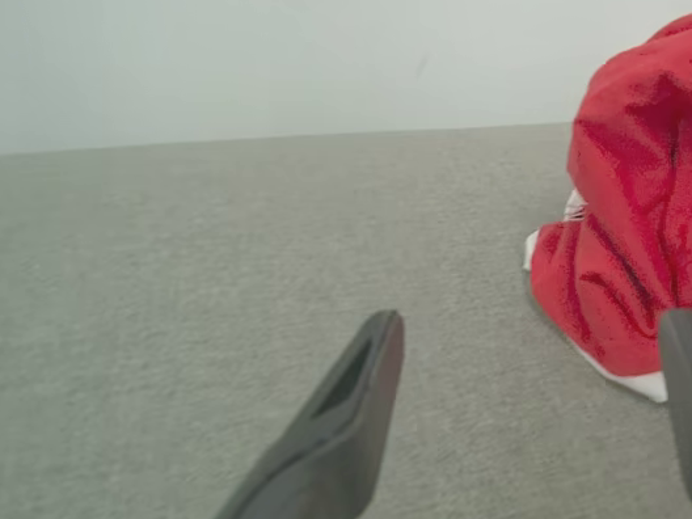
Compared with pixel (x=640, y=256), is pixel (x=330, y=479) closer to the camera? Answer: yes
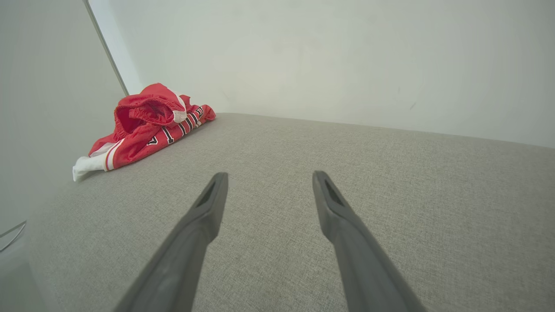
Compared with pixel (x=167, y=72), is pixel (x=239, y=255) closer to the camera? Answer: yes
